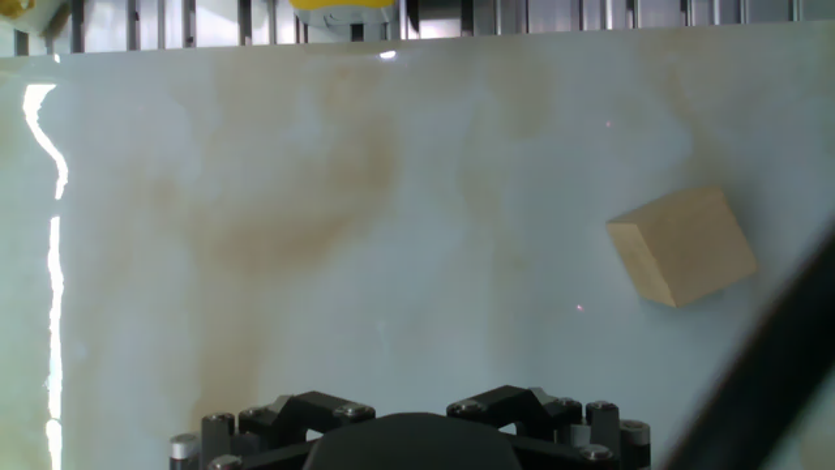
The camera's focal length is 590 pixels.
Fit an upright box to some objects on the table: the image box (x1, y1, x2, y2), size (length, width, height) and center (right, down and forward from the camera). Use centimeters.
wooden block: [607, 187, 757, 307]; [6.3, 6.3, 6.1]; [17.0, 0.6, 39.5] cm

